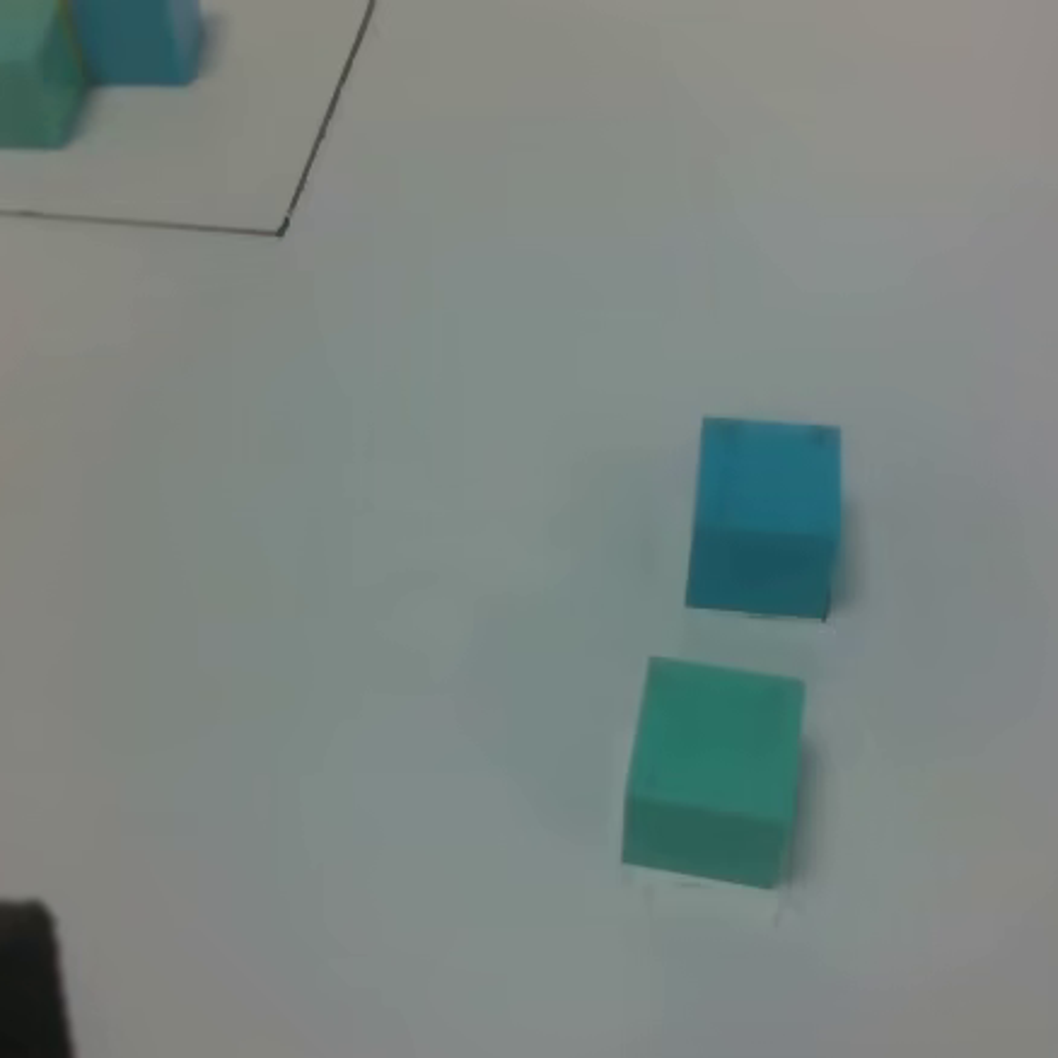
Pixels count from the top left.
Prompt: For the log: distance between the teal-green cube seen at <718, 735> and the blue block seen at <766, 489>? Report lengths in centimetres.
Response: About 8.1 cm, straight-line.

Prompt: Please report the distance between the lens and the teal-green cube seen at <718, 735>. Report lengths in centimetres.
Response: Somewhere near 36.4 cm.

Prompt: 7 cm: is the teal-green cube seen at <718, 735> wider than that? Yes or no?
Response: no

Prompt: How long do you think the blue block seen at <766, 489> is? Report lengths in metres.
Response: 0.054 m end to end.

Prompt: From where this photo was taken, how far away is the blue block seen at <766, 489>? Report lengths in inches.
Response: It's 16.1 in away.

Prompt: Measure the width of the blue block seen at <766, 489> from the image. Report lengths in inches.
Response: 1.5 in, roughly.

